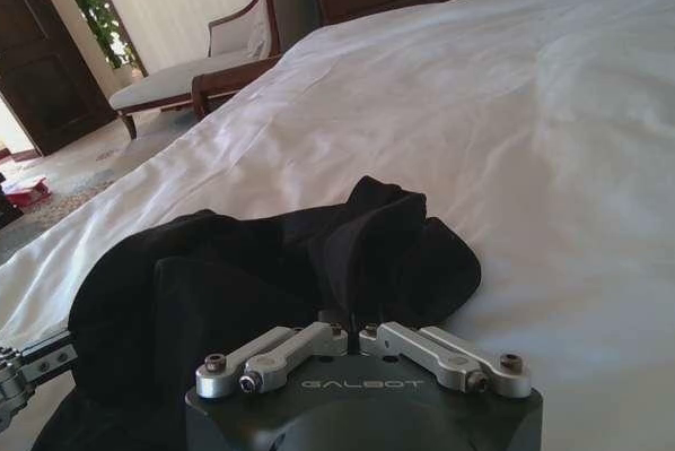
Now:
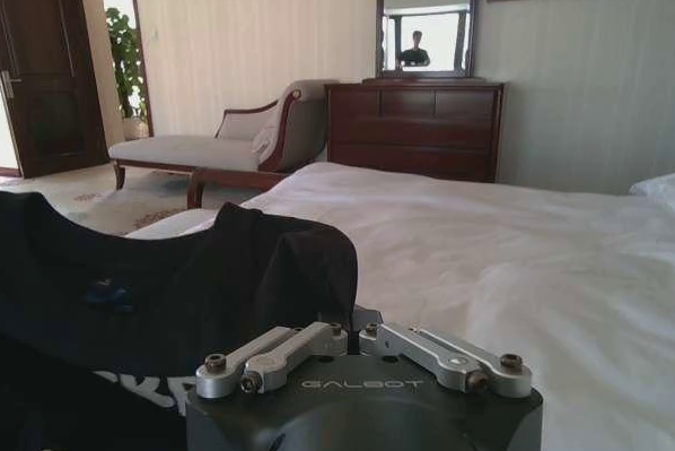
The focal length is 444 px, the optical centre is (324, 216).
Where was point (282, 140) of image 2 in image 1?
[276, 33]
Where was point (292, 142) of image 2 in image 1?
[287, 31]
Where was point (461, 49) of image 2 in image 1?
out of view
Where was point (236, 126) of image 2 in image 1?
[225, 36]
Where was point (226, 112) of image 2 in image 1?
[211, 25]
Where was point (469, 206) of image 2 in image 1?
[500, 5]
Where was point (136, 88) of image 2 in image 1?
[115, 34]
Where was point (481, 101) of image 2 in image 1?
out of view
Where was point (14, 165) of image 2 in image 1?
[29, 146]
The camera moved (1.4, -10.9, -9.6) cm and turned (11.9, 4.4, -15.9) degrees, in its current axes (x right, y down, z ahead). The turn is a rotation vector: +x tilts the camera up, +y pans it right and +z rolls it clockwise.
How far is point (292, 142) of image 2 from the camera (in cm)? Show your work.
In image 1: (287, 31)
Lens distortion: small
Corrected for the turn = (287, 31) rotated by (-11.9, -4.4, 15.9) degrees = (293, 123)
Disparity in y = 123 - 142 = -19 px
Pixels from centre = 123 - 216 = -93 px
Depth = (focal length * move down - pixels from centre * move ahead) / disparity = (444 * (-10.9) - (-93) * (-9.6)) / (-19) = (-4839.6 - 892.8) / (-19) = -5732.4 / (-19) = 301.7 cm
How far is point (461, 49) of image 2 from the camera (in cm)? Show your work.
In image 1: out of view, so can't triangulate
Depth by eye: about 297.8 cm
